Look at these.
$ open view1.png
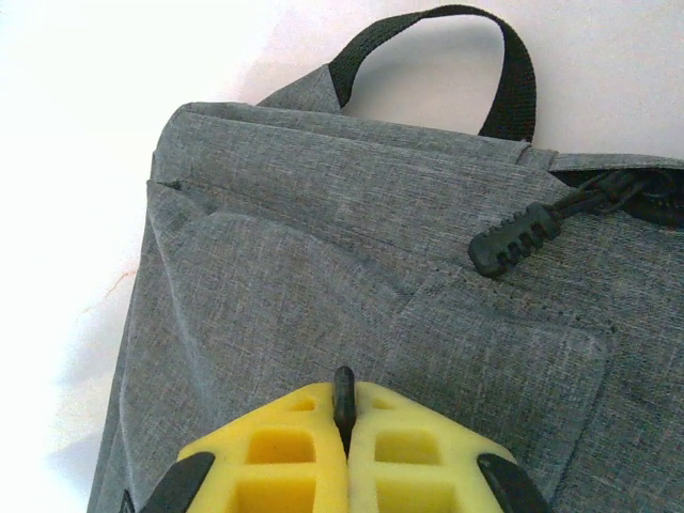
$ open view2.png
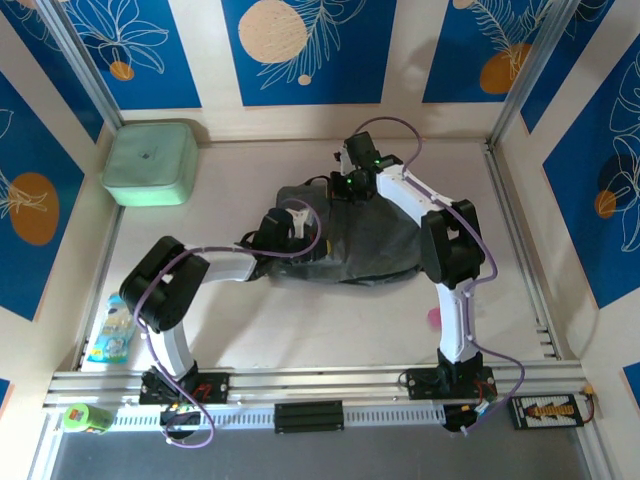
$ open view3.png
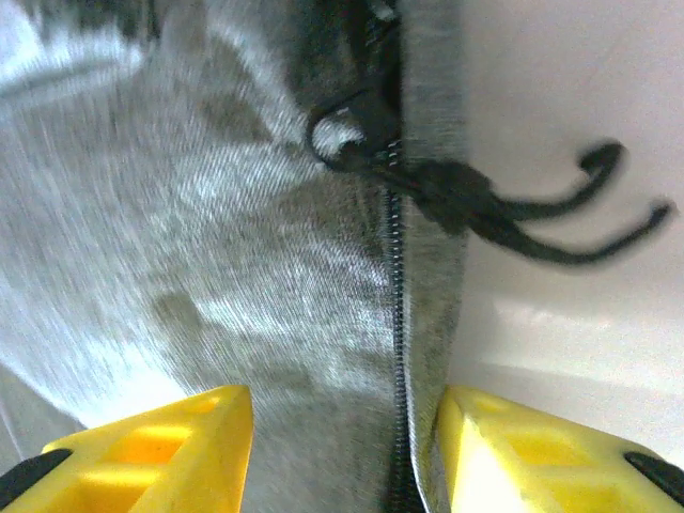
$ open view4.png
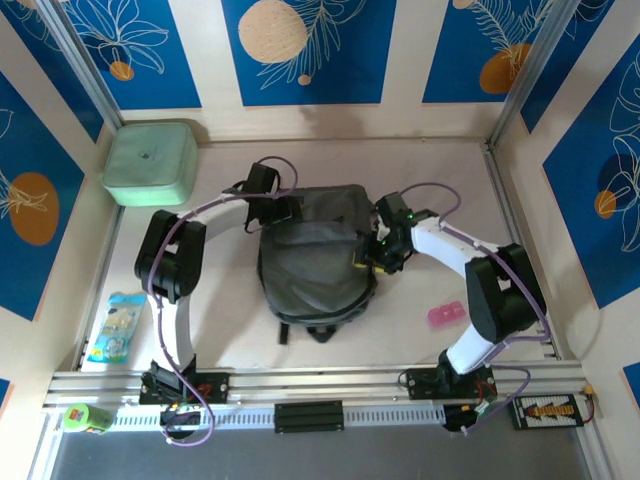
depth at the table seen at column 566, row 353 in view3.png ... 4.4in
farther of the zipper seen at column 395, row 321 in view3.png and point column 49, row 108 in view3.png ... Point column 49, row 108 in view3.png
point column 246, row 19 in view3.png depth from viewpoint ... 4.1in
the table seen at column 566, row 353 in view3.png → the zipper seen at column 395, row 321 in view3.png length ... 1.9in
